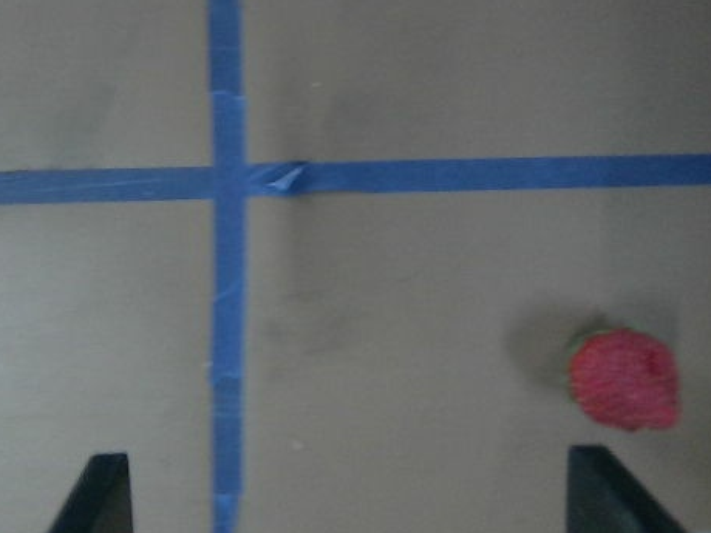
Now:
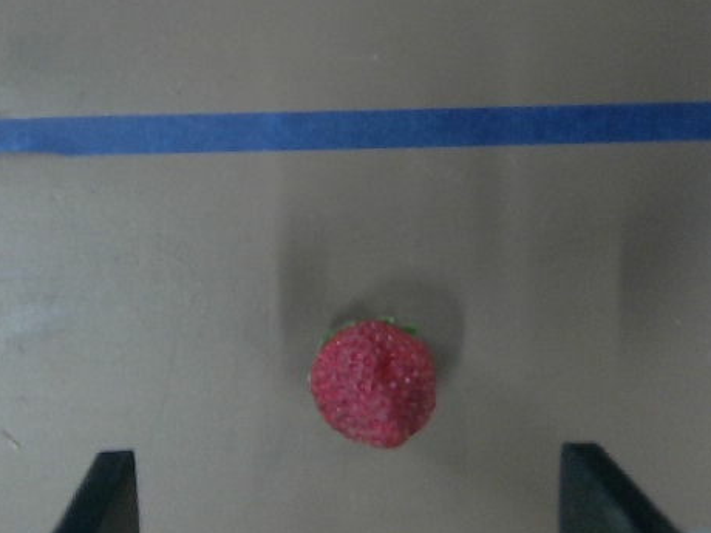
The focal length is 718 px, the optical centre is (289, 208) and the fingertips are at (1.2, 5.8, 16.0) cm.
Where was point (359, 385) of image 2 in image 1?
[633, 380]
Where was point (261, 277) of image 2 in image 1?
[521, 294]
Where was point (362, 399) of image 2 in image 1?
[638, 390]
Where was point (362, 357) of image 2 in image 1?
[632, 357]
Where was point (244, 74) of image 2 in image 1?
[521, 126]
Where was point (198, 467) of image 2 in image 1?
[455, 460]
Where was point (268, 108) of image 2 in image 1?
[538, 154]
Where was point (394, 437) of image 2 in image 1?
[672, 420]
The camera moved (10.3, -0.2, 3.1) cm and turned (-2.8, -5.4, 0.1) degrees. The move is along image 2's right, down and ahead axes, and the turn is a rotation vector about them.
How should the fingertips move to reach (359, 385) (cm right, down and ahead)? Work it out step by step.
In image 1: (633, 380)
Lens distortion: small
Corrected for the turn = (633, 380) rotated by (2.8, 5.4, -0.1) degrees = (716, 350)
Disparity in x = 716 − 359 = 357 px
Pixels from centre = 716 − 289 = 427 px
Depth = (focal length × move right − pixels from centre × move ahead) / disparity = (718 × 10.3 − 427 × 3.1) / 357 = (7395.4 − 1323.7) / 357 = 6071.7 / 357 = 17.0 cm
Right of the camera = (x − centre x) × depth / focal length = (359 − 289) × 17.0 / 718 = 1.7 cm
Down from the camera = (y − centre y) × depth / focal length = (385 − 208) × 17.0 / 718 = 4.2 cm
From the fingertips = (right, down, depth) − fingertips = (1.7, 4.2, 17.0) − (1.2, 5.8, 16.0) = (0.5, -1.6, 1.0) cm
Between the fingers? maybe
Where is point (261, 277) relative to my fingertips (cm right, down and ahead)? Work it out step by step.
In image 1: (521, 294)
Lens distortion: small
Corrected for the turn = (521, 294) rotated by (2.8, 5.4, -0.1) degrees = (597, 261)
Disparity in x = 597 − 261 = 336 px
Pixels from centre = 597 − 289 = 308 px
Depth = (focal length × move right − pixels from centre × move ahead) / disparity = (718 × 10.3 − 308 × 3.1) / 336 = (7395.4 − 954.8) / 336 = 6440.6 / 336 = 19.2 cm
Right of the camera = (x − centre x) × depth / focal length = (261 − 289) × 19.2 / 718 = -0.7 cm
Down from the camera = (y − centre y) × depth / focal length = (277 − 208) × 19.2 / 718 = 1.8 cm
From the fingertips = (right, down, depth) − fingertips = (-0.7, 1.8, 19.2) − (1.2, 5.8, 16.0) = (-1.9, -4.0, 3.2) cm
Between the fingers? no
